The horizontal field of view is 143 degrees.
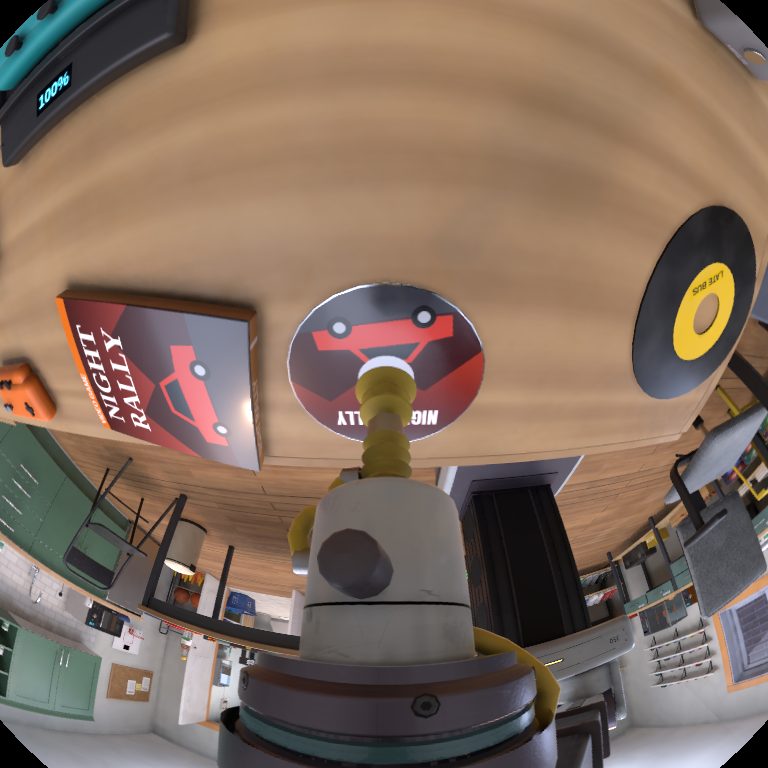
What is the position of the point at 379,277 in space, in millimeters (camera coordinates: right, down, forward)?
(-2, -52, 145)

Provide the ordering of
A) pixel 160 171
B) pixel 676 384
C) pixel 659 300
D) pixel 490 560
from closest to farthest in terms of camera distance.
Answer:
pixel 160 171 → pixel 659 300 → pixel 676 384 → pixel 490 560

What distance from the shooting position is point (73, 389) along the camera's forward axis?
193 millimetres

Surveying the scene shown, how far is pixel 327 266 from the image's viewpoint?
14.1 cm

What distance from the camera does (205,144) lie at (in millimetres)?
97

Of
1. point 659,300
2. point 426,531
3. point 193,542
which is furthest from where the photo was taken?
point 193,542

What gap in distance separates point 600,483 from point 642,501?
0.907 meters

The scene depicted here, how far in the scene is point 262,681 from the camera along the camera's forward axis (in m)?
0.030

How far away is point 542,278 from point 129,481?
2.391 metres

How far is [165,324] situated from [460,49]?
0.205 metres

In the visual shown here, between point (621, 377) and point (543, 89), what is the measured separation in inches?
7.71

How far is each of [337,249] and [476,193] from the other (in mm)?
71

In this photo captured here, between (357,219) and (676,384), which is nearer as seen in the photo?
(357,219)

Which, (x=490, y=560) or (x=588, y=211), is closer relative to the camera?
(x=588, y=211)

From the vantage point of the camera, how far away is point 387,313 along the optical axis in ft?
0.512

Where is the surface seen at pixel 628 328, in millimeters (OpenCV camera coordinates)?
(163, -37, 157)

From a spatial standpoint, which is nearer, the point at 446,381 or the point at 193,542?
the point at 446,381

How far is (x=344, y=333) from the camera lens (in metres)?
0.164

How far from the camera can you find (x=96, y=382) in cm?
16.9

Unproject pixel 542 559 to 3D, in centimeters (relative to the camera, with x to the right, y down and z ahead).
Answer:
(46.6, 51.6, 71.8)

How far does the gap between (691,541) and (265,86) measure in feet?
4.276

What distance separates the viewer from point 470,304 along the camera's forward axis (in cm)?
15.4

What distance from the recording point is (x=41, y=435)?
1181 mm
